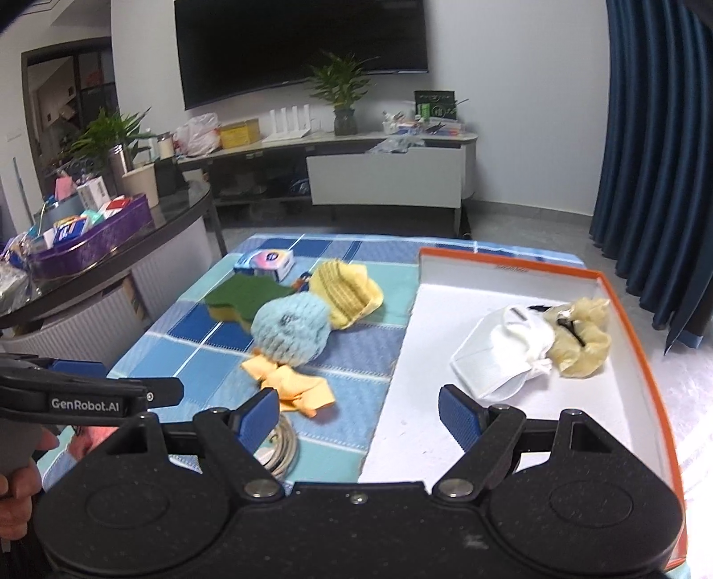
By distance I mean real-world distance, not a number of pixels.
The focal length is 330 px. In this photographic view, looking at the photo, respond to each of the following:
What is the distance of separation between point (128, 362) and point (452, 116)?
1531 millimetres

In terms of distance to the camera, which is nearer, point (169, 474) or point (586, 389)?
point (169, 474)

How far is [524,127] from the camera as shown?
129.5cm

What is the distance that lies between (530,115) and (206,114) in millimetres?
1665

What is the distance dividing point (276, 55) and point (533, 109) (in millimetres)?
1295

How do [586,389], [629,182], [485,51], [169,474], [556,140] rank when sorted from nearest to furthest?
[169,474] < [586,389] < [629,182] < [485,51] < [556,140]

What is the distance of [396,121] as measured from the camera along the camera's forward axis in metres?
1.241

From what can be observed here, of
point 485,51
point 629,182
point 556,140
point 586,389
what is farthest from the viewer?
point 556,140

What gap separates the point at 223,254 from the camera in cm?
89.3

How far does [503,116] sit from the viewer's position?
129.1 cm

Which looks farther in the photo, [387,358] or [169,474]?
[387,358]

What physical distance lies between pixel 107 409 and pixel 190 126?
69.70 inches

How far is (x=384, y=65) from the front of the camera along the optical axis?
121.9cm

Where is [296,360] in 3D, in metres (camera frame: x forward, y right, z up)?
(0.278, -0.054, -0.041)

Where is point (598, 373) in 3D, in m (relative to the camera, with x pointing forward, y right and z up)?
(0.257, 0.231, -0.059)

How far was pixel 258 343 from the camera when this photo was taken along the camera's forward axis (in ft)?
0.922

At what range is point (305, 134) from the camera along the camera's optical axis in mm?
1459

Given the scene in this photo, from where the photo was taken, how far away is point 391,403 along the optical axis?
0.862 feet

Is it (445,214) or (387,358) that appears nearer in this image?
(387,358)

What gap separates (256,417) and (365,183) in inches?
49.17

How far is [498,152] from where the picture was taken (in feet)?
4.664

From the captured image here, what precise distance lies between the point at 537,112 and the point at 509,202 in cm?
52.5

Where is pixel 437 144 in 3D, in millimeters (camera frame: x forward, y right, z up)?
(1149, 301, 648)
